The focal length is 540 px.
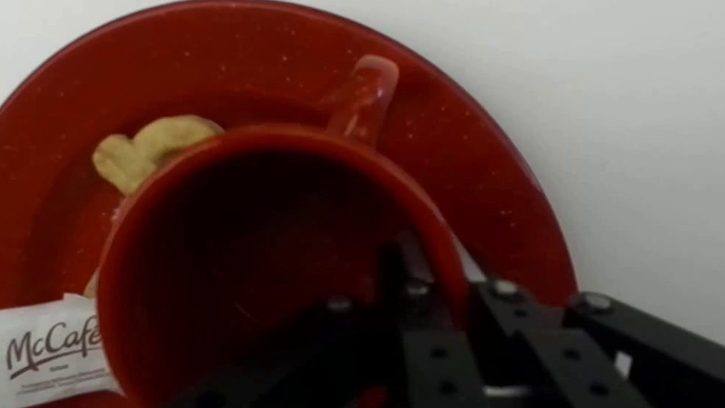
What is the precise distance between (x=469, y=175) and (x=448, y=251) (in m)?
0.059

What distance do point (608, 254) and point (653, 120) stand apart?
5.0cm

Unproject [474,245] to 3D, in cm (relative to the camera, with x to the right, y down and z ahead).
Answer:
(4.0, 1.5, 19.8)

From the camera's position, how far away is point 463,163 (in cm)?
19.4

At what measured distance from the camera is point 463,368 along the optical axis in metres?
0.095

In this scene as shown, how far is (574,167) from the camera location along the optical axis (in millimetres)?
204

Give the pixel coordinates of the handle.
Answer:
(364, 100)

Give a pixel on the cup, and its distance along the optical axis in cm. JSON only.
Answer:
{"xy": [265, 251], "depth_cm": 20.2}

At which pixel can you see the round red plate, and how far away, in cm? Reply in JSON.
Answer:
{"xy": [265, 39], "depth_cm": 19.5}

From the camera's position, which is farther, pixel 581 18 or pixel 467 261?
pixel 581 18

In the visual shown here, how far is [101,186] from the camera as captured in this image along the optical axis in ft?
0.738

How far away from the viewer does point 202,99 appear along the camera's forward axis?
0.678ft

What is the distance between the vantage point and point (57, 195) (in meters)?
0.223

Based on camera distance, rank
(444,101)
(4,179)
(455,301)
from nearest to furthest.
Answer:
1. (455,301)
2. (444,101)
3. (4,179)

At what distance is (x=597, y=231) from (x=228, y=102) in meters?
0.147

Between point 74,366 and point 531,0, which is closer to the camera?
point 531,0

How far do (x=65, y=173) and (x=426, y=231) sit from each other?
6.41 inches

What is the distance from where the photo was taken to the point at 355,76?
18.3cm

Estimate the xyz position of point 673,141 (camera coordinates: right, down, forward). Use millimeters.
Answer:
(109, -22, 199)

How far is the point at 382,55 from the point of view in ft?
0.627
